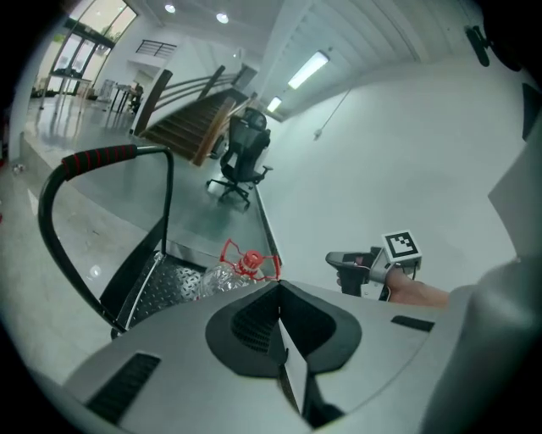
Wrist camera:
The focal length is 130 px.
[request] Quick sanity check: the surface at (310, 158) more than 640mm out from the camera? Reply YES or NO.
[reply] YES
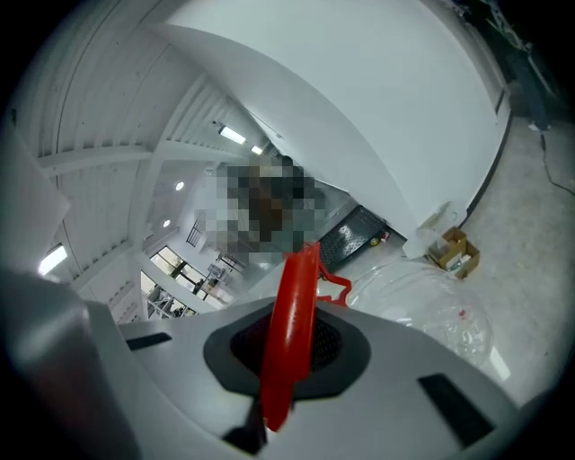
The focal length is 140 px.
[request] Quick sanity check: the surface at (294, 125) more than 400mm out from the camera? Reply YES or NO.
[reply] YES
